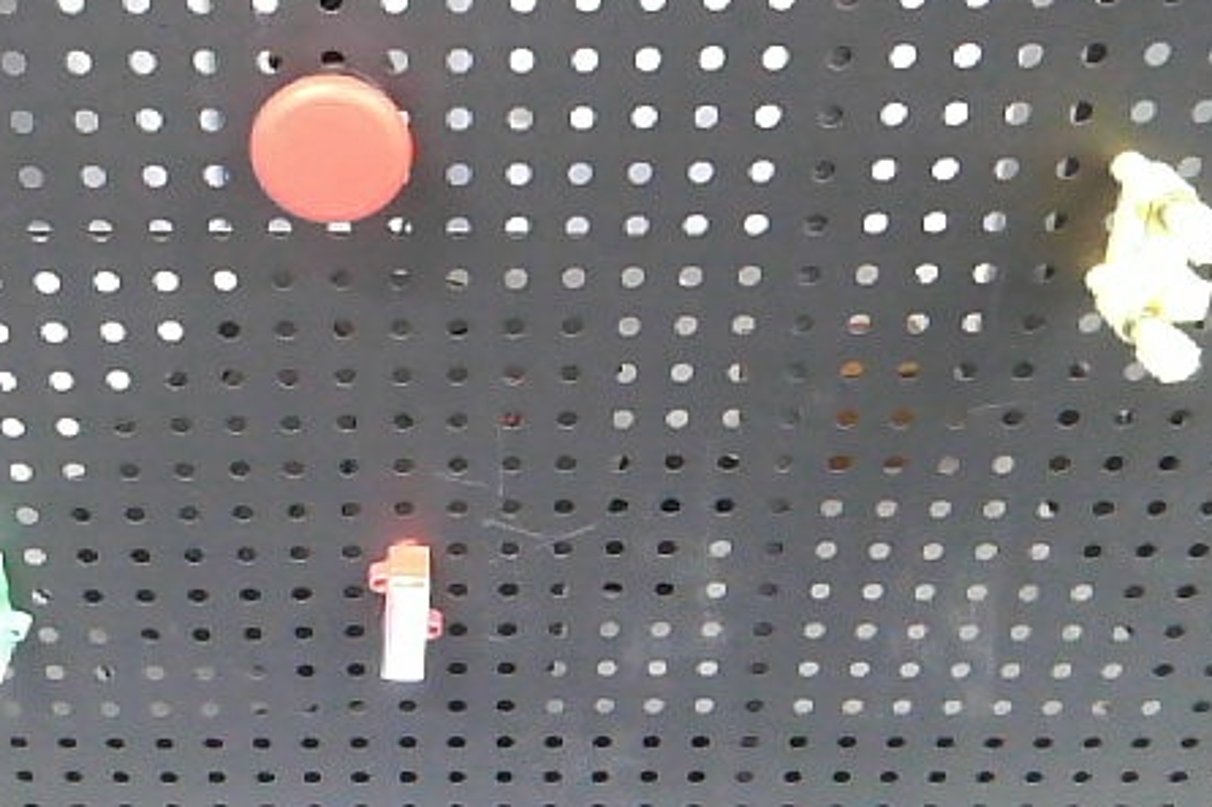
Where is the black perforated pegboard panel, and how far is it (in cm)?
(229, 218), 35.3 cm
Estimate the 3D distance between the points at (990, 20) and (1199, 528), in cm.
18.2
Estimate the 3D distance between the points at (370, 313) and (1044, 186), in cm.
18.3
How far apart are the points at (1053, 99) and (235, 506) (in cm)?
25.1
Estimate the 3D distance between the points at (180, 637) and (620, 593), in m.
0.138
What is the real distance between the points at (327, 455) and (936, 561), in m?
0.188
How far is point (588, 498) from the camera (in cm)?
39.5
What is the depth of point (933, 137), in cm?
34.6
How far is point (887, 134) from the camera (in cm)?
34.4
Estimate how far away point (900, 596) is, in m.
0.412
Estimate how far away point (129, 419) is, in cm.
37.9
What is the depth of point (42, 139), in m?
0.341
